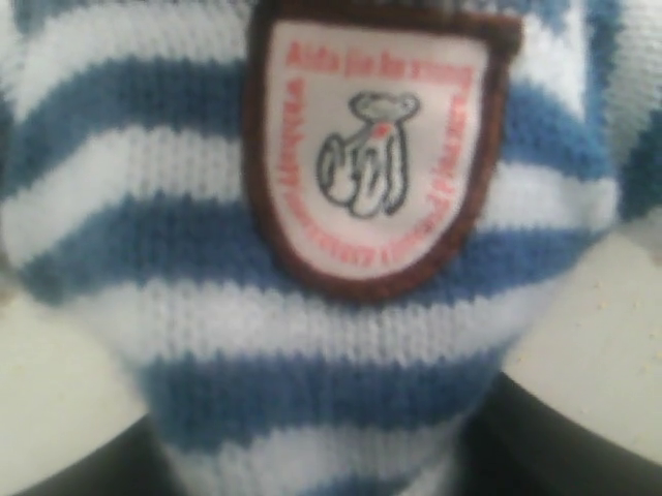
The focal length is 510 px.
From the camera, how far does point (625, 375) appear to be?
0.21 metres

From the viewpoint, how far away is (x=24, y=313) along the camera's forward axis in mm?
220

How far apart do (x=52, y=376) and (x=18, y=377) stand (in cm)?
1.6

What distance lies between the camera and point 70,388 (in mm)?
225

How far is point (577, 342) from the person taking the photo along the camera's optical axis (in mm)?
206

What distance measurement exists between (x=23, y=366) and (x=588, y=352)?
0.781 feet

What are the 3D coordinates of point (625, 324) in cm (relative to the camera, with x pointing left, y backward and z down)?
(-11.6, -20.2, 3.9)

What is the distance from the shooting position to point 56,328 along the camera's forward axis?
0.22 metres

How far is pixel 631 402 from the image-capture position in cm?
20.8

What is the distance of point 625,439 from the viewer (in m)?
0.21

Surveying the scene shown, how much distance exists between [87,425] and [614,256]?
23.1 centimetres

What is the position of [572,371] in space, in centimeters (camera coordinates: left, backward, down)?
(-9.9, -20.8, 5.9)

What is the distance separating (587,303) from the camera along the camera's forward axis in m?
0.20

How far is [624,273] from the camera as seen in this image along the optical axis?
198 mm

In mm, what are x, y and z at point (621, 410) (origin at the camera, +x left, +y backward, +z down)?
(-119, -210, 76)
